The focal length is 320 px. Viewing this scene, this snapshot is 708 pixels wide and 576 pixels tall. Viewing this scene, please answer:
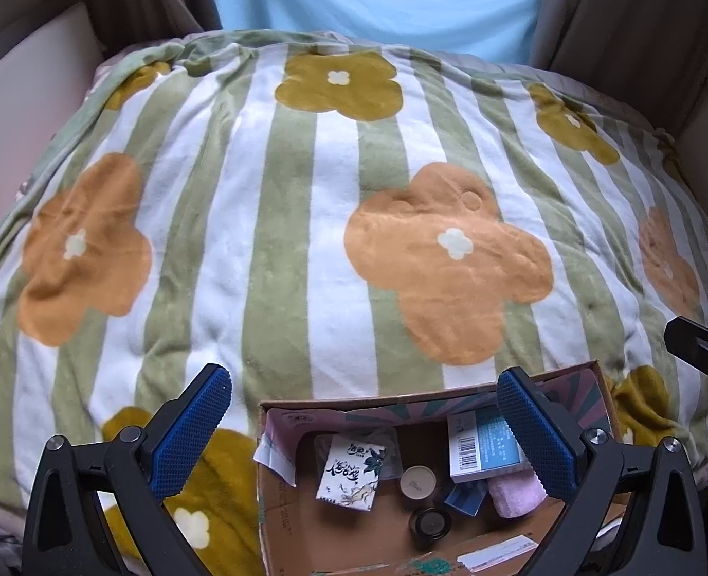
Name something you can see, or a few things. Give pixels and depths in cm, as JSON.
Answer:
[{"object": "small white packet", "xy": [349, 474], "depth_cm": 24.7}, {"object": "round cream-lidded jar", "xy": [417, 482], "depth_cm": 26.6}, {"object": "dark round jar", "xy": [432, 525], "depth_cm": 24.4}, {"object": "small blue box", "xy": [464, 496], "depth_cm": 24.8}, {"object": "open cardboard box", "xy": [282, 545], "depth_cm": 19.0}]

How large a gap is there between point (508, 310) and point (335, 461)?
276mm

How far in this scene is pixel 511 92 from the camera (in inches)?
23.04

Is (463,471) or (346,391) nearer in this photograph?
(463,471)

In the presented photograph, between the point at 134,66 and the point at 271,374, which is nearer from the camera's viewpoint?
the point at 271,374

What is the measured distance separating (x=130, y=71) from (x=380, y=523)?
0.82m

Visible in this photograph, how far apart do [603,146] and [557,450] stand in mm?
820

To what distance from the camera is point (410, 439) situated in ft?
0.99

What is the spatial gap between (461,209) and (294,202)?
24.1cm

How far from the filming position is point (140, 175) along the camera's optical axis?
37.4 cm

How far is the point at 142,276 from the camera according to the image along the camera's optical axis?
0.36 meters

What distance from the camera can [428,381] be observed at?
0.33 meters

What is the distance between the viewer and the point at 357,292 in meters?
0.37

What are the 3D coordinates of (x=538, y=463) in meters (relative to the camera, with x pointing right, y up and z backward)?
(0.055, -0.054, -0.074)

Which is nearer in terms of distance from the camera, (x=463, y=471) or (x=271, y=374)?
(x=463, y=471)

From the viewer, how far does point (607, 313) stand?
34.8 cm

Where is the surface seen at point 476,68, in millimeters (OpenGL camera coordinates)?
(322, 583, -652)

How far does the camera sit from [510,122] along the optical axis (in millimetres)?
549
